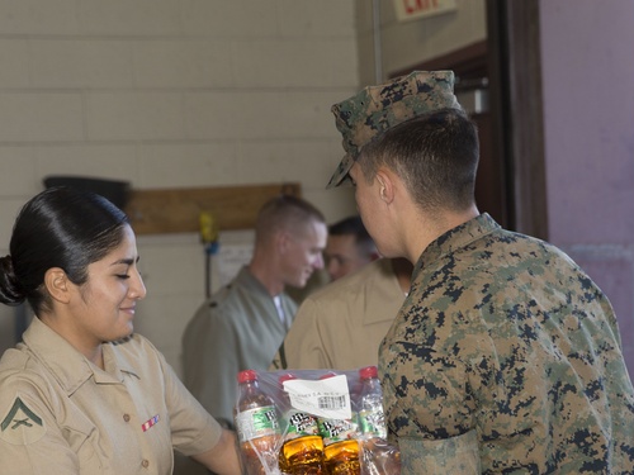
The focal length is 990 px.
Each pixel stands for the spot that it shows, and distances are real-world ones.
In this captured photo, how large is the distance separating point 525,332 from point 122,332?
905 mm

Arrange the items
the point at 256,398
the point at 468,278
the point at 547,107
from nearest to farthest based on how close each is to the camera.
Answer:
the point at 468,278 → the point at 256,398 → the point at 547,107

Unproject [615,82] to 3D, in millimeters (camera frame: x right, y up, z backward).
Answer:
(1078, 558, -3554)

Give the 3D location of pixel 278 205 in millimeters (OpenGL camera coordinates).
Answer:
(-166, 136, -4231)

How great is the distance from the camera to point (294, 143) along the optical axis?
16.1 feet

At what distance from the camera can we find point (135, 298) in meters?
2.14

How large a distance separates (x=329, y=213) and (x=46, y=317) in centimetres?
296

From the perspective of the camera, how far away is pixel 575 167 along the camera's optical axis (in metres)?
3.48

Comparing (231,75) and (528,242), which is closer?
(528,242)

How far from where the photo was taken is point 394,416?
165cm

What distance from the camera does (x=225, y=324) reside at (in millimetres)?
3825

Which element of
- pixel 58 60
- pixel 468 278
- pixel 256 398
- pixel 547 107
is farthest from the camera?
pixel 58 60

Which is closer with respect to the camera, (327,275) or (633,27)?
(633,27)

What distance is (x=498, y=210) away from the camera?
368cm

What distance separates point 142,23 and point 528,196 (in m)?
2.14

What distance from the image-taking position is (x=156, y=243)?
4693 mm

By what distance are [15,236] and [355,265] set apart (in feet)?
6.88

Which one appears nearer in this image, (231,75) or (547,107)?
(547,107)

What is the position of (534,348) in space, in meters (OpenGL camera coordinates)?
(0.36, -0.19, -1.63)

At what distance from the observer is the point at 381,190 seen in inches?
72.8

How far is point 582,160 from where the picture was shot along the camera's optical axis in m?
3.48

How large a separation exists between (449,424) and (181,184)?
10.8ft

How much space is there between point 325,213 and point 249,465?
307 centimetres
